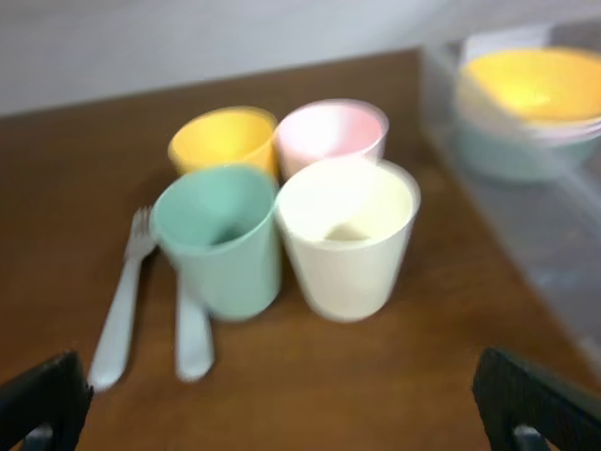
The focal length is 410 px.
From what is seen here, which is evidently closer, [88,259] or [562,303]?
[562,303]

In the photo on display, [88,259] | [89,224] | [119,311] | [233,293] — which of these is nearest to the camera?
[233,293]

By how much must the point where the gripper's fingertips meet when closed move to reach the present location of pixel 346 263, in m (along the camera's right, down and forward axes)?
(0.028, -0.014, 0.119)

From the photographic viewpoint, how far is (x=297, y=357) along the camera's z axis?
0.255m

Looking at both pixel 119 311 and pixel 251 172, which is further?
pixel 119 311

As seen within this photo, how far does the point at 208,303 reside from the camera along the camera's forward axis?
26.7 centimetres

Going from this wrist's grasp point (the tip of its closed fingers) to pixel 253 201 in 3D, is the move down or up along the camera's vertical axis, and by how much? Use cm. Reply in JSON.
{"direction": "up", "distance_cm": 5.1}

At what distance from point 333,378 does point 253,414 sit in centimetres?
5.1

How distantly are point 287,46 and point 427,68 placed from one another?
0.269 m

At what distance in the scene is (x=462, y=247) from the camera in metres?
0.306

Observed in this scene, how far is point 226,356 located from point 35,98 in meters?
0.540

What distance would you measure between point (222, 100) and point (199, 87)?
6.8cm

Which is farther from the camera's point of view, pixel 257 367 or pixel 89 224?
pixel 89 224

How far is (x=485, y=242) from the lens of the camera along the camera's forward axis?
0.308m

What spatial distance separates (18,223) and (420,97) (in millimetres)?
453

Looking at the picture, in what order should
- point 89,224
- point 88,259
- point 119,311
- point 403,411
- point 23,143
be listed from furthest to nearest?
1. point 23,143
2. point 89,224
3. point 88,259
4. point 119,311
5. point 403,411

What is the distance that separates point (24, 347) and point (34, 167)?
270mm

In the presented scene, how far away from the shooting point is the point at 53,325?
0.293 metres

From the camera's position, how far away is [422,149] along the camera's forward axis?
403mm

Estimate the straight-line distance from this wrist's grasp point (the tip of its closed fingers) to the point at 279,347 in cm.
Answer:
17.2

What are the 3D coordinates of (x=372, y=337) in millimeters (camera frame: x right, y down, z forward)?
(45, 71, 260)

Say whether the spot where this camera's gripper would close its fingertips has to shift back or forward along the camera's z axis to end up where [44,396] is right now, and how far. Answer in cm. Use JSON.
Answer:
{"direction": "back", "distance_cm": 1.8}

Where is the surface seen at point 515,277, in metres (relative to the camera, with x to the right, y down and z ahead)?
(0.146, 0.035, 0.281)

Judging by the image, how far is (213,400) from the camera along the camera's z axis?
9.46 inches

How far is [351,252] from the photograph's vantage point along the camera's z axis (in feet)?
0.676

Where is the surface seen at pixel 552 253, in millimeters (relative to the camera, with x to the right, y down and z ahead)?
(150, 17, 246)

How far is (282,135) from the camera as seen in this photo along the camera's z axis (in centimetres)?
29.8
